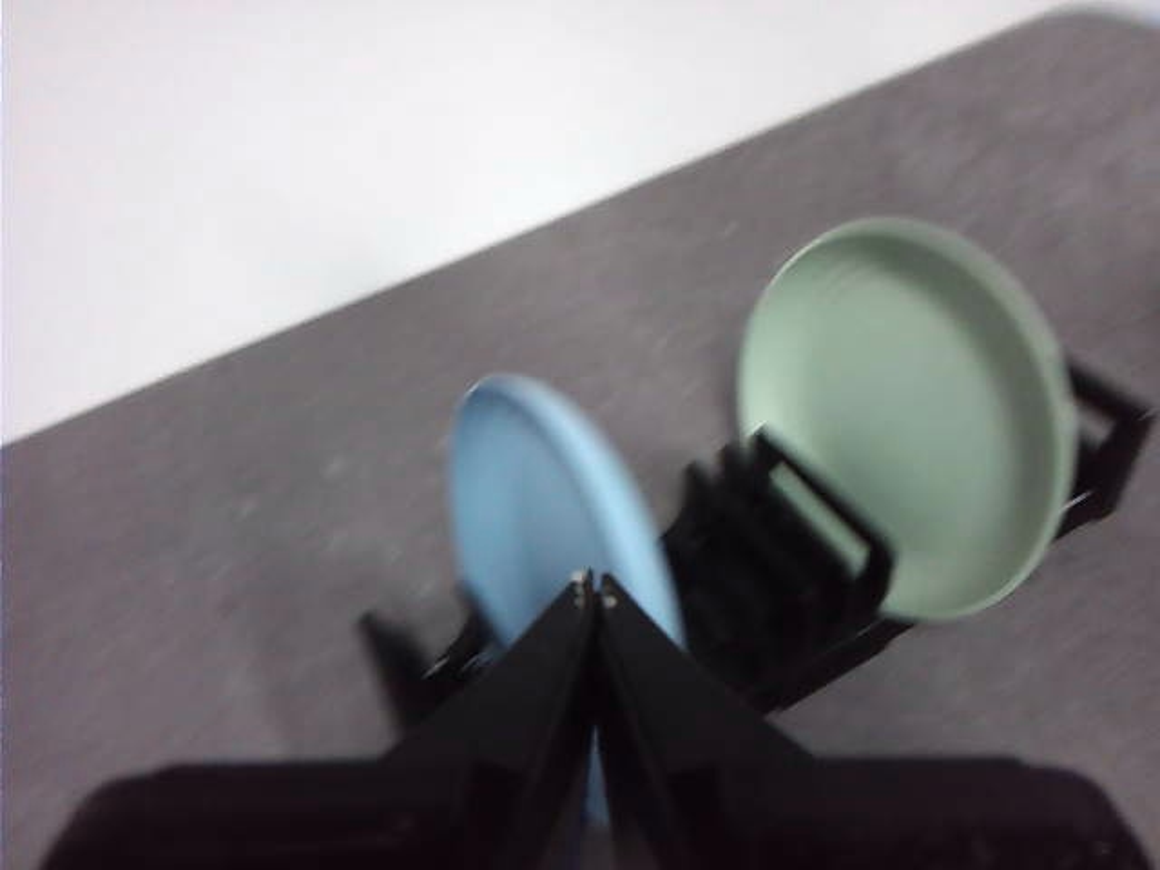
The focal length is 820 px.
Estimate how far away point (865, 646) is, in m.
0.43
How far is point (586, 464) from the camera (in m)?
0.30
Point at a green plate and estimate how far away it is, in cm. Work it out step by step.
Position in the image: (901, 410)
Endpoints: (795, 253), (1040, 561)
Size in the image = √((1040 - 795)² + (561 - 253)²) = 394 px
True size ≈ 19.9 cm
Depth = focal length × true size / size in the image = 820 × 19.9 / 394 = 41.4 cm
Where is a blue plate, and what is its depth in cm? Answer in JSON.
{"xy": [546, 517], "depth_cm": 40.5}
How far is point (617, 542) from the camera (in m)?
0.29
